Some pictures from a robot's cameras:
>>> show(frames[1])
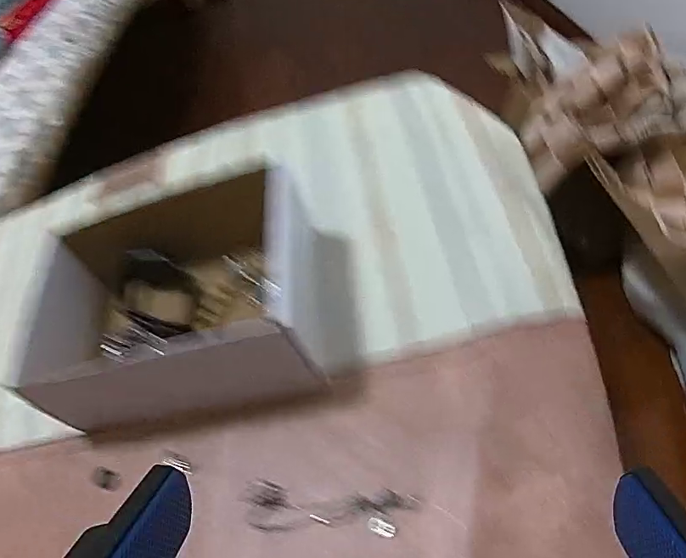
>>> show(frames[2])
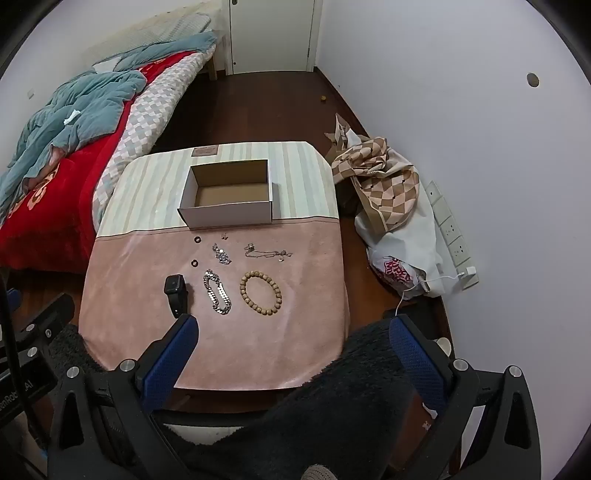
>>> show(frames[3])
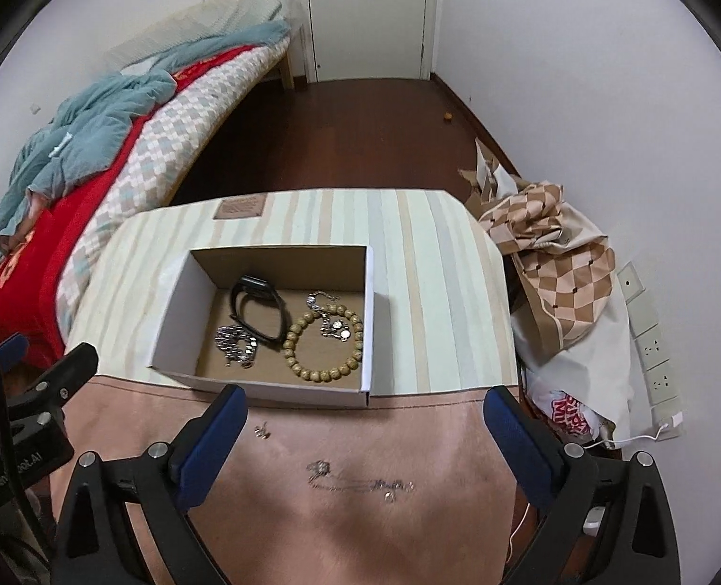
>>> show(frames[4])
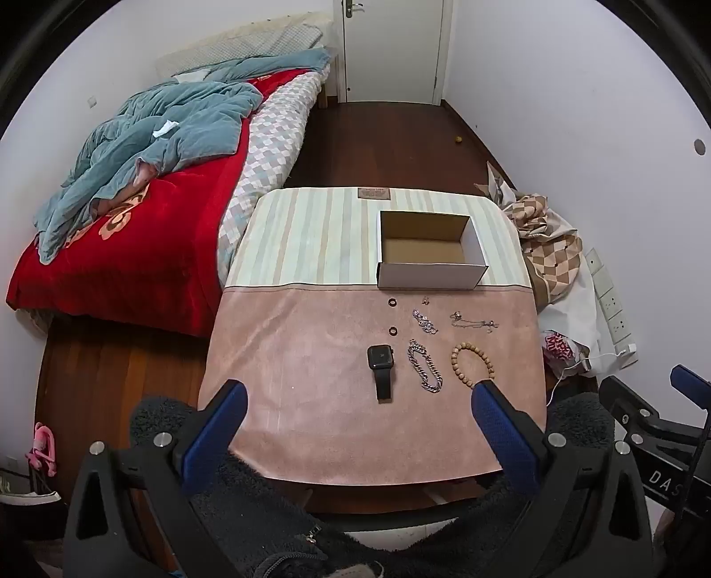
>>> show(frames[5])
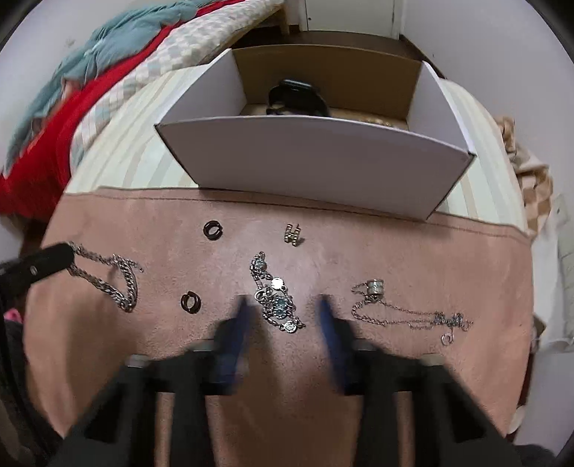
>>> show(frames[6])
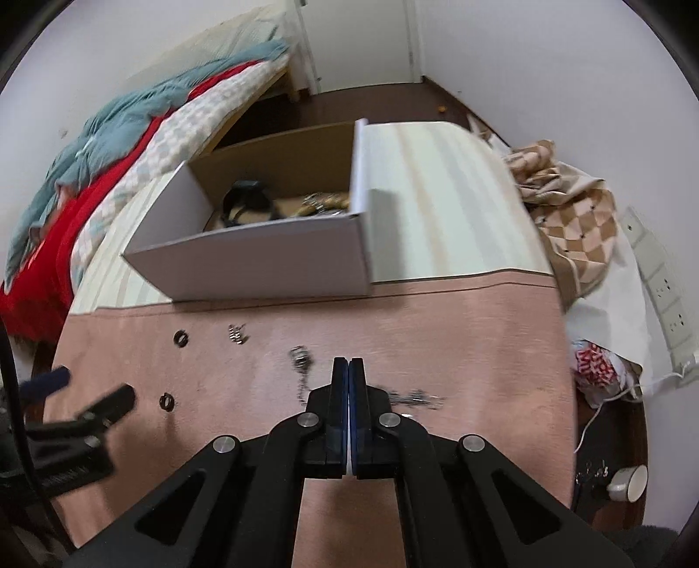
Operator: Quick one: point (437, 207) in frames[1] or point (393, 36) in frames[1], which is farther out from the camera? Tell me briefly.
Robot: My answer is point (393, 36) in frames[1].
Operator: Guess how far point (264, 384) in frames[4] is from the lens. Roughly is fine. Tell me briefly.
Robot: Somewhere near 0.39 m.
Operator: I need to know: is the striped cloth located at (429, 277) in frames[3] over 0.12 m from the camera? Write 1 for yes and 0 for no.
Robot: 1
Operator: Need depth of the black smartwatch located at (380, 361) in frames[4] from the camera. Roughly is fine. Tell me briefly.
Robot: The black smartwatch located at (380, 361) in frames[4] sits about 0.36 m away.
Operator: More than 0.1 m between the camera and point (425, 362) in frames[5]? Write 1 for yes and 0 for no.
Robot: 0
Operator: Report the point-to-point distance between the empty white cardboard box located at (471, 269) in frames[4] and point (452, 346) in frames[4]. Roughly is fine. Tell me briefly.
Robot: Best guess: 0.13 m.
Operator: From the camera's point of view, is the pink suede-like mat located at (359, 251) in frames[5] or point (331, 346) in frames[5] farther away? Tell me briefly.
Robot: Farther: the pink suede-like mat located at (359, 251) in frames[5]
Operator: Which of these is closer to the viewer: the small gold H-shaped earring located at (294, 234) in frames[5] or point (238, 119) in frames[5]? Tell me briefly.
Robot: It looks like point (238, 119) in frames[5] is nearer.
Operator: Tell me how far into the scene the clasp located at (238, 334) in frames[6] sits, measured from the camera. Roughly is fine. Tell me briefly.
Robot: It's about 0.18 m away.
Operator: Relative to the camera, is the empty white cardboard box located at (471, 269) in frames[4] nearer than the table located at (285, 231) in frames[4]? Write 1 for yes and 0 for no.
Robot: 1
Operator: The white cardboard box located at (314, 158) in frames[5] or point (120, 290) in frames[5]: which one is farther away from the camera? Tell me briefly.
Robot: Probably point (120, 290) in frames[5].
